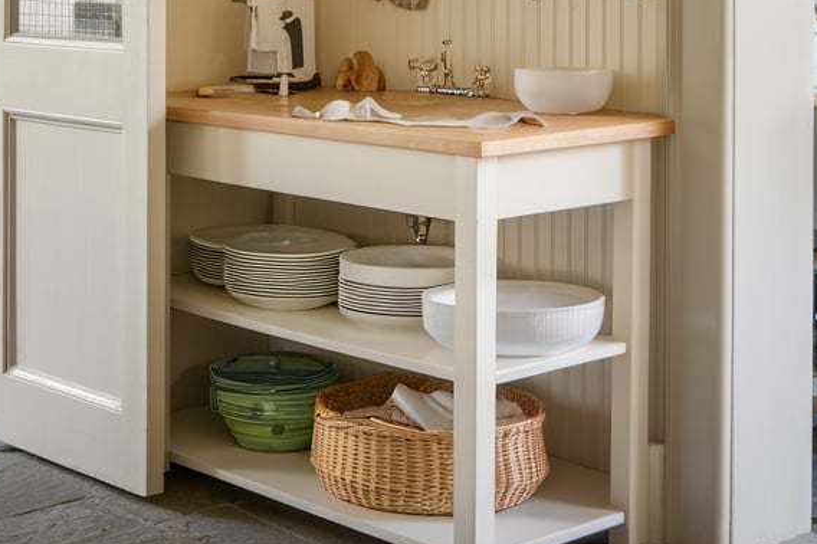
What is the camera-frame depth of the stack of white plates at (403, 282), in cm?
354.5
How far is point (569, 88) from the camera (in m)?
3.45
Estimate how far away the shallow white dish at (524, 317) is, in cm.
324.4
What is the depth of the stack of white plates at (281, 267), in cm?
368.8
